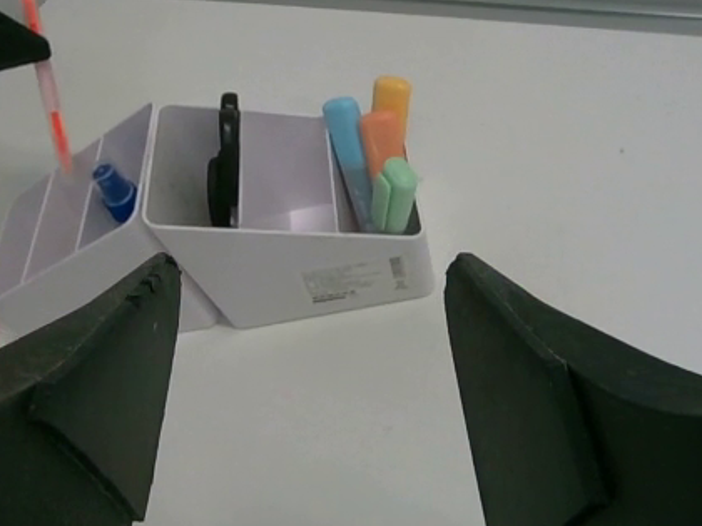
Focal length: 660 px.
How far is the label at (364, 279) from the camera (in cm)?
41.2
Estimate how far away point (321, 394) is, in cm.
40.7
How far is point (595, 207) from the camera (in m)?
0.443
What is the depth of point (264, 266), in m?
0.386
